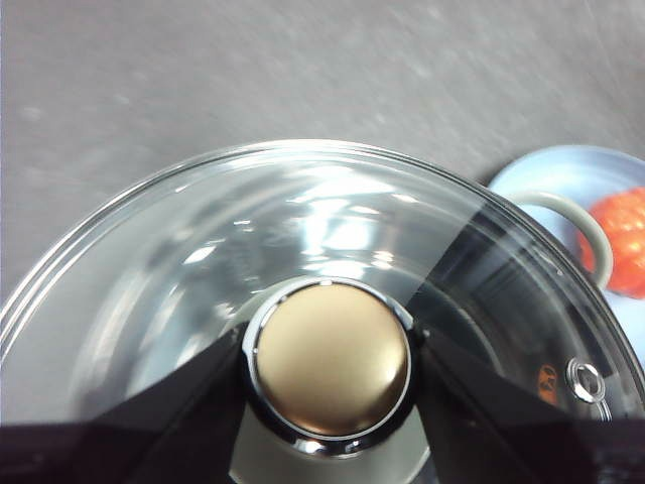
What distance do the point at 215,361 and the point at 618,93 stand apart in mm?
498

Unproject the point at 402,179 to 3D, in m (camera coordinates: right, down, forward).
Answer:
(0.031, -0.027, 0.195)

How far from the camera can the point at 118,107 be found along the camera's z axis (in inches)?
16.95

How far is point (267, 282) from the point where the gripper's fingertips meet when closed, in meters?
0.074

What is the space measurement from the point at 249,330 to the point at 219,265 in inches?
3.71

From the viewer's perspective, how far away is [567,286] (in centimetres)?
18.3

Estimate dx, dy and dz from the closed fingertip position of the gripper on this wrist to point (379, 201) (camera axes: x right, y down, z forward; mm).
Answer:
(22, -45, 66)

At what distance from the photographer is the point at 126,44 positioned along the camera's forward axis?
0.466 m

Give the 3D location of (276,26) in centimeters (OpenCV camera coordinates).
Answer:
(-5.6, -22.6, 48.1)

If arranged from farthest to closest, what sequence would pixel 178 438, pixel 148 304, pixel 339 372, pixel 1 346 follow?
pixel 148 304
pixel 1 346
pixel 339 372
pixel 178 438

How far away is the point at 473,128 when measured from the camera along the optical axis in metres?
0.428

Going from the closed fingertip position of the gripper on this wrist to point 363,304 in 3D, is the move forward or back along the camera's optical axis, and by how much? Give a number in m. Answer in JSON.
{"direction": "back", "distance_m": 0.024}

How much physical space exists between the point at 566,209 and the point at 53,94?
45.1 cm

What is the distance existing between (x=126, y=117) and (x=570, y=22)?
0.469 metres

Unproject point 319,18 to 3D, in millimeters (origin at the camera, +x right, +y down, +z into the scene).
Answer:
(-11, -238, 489)

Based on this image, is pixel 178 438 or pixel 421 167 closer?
pixel 178 438

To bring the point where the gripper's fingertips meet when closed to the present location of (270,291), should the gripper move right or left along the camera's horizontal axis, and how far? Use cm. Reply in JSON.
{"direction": "left", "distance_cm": 1.9}

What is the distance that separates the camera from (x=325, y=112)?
0.431 m

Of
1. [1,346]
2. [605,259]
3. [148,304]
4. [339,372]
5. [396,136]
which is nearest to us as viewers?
[339,372]

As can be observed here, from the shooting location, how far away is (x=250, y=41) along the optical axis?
470 millimetres

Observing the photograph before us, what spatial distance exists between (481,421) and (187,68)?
1.496ft

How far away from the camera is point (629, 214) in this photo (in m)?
0.338

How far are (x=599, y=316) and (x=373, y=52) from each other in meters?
0.370

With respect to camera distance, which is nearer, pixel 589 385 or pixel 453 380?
pixel 453 380

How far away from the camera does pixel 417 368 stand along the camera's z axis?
11.3 centimetres

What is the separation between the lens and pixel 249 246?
0.198 meters

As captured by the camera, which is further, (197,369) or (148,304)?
(148,304)
